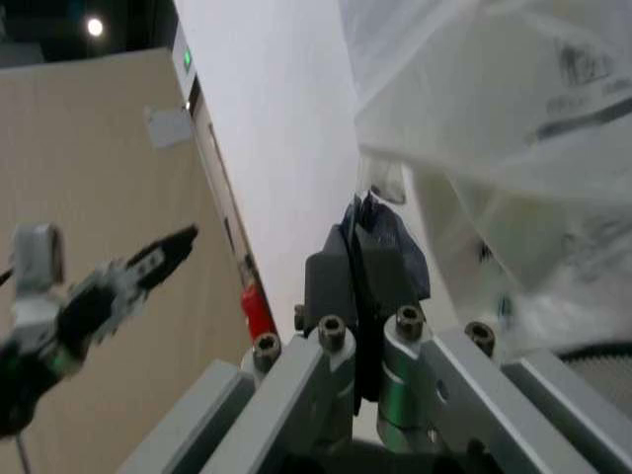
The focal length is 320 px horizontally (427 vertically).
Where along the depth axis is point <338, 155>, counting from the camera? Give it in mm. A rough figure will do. roughly 643 mm
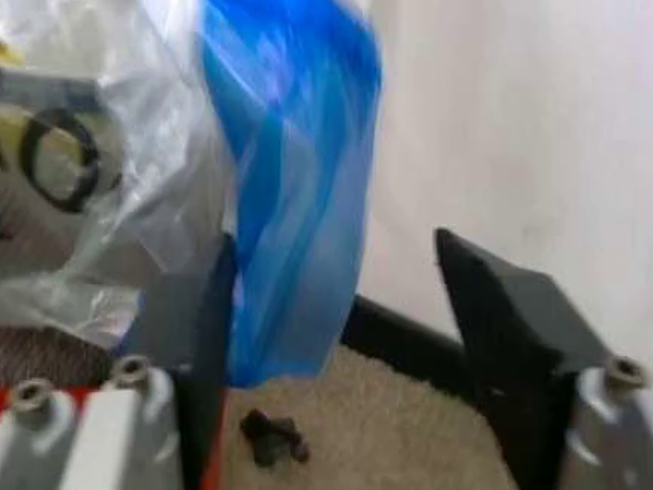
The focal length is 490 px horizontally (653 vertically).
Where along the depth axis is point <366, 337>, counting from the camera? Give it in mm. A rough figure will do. roughly 526 mm
